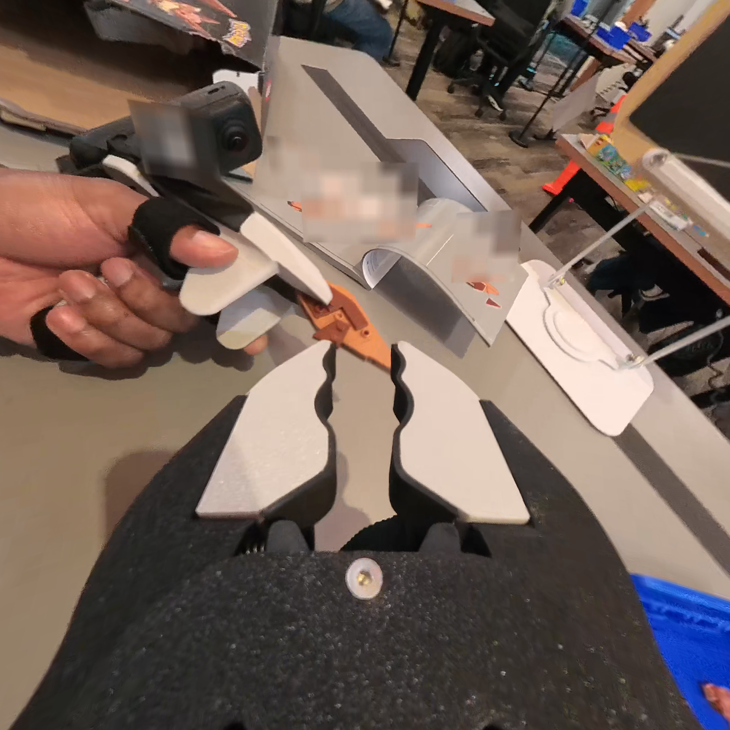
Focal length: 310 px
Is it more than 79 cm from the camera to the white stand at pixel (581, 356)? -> Nope
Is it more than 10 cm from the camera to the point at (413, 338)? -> Yep
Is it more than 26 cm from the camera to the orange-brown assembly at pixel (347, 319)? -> Nope
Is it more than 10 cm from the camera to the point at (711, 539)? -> Yep
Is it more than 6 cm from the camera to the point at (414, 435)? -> Yep
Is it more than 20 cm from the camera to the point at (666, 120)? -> Yep
